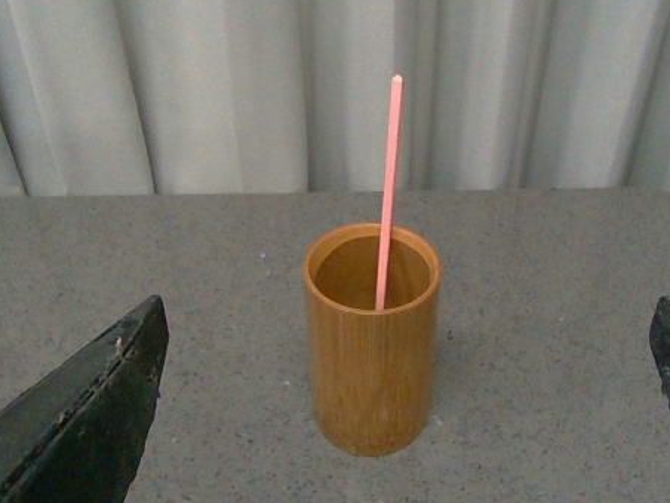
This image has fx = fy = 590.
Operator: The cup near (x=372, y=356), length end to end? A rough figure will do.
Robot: 15 centimetres
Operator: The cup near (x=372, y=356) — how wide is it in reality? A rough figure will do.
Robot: 7 centimetres
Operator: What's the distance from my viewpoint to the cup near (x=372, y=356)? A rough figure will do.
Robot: 32 centimetres
